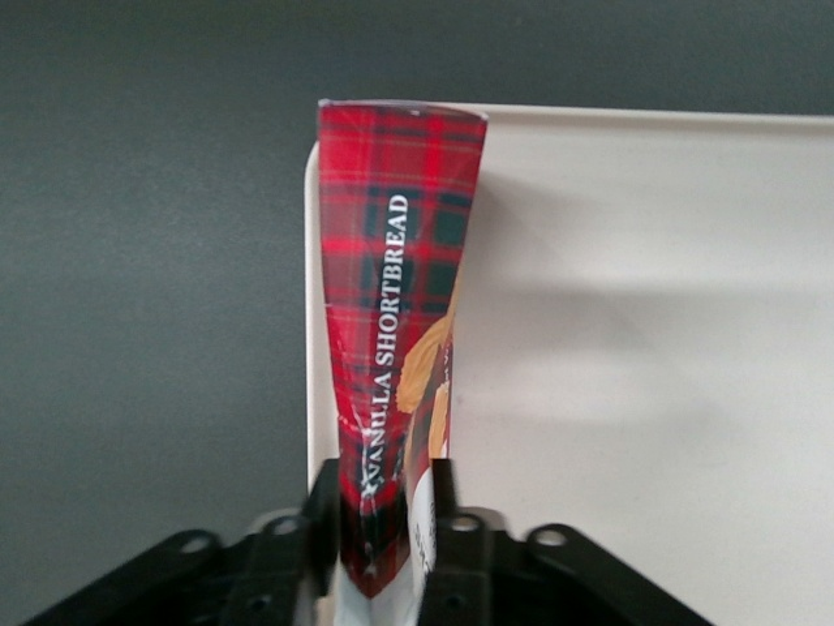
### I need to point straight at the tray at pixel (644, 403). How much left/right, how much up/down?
11.8 centimetres right and 0.1 centimetres up

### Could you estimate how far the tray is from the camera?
around 23.6 centimetres

